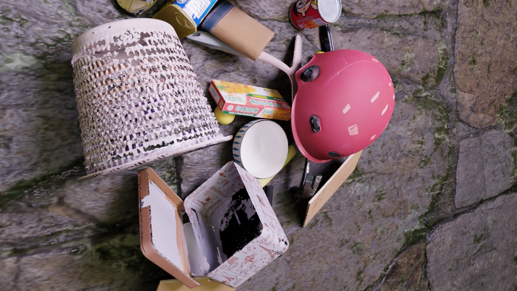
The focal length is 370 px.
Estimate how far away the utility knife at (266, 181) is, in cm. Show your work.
Opposite edges: (295, 149), (261, 186)
Physical size across the line of sight ≈ 10.8 cm
Size in the image = sqrt((295 - 261)^2 + (186 - 149)^2) = 50 px
Depth = focal length * physical size / size in the image = 370 * 10.8 / 50 = 79.9 cm
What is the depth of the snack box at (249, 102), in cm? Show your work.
Opposite edges: (210, 94), (291, 108)
Physical size across the line of sight ≈ 15.8 cm
Size in the image = sqrt((291 - 210)^2 + (108 - 94)^2) = 82 px
Depth = focal length * physical size / size in the image = 370 * 15.8 / 82 = 71.3 cm
